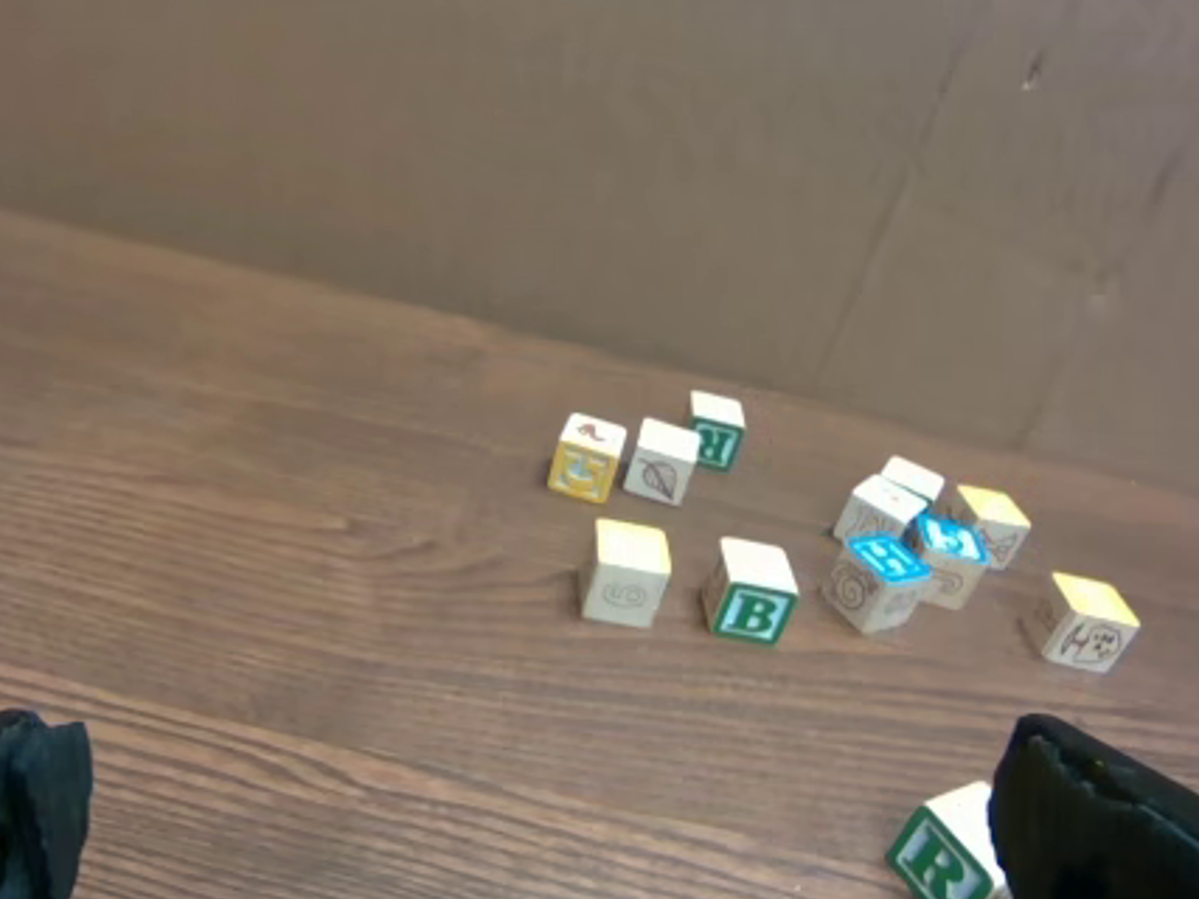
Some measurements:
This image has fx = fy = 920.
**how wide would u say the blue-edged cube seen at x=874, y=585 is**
Roughly 0.039 meters.

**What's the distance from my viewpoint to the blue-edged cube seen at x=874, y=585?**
Roughly 0.407 meters.

